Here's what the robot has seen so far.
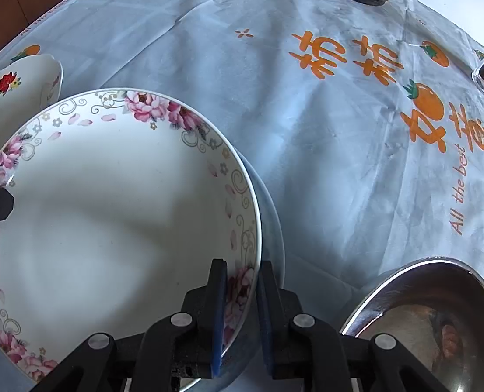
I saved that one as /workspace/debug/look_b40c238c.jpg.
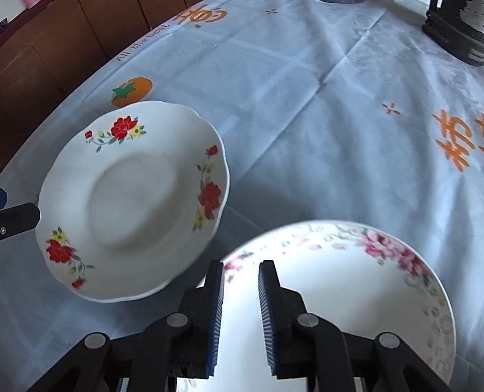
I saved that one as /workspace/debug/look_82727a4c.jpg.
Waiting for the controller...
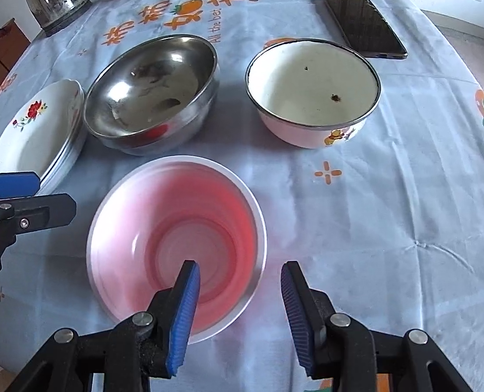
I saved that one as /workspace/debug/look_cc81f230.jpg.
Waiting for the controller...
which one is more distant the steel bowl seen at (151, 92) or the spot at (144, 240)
the steel bowl seen at (151, 92)
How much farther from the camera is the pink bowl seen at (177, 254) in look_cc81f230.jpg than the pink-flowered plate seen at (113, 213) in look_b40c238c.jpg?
1.9 inches
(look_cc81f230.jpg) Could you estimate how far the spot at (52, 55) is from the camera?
16.5 inches
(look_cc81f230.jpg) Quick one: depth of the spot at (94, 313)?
7.4 inches
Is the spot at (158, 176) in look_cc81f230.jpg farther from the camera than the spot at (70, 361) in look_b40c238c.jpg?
yes
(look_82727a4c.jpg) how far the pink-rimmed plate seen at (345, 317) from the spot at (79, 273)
7.6 inches
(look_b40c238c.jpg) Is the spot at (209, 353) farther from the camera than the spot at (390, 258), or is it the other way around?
the spot at (390, 258)
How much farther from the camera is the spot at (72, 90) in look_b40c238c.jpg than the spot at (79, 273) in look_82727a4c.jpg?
1.4 inches
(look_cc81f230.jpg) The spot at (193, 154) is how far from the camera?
9.1 inches
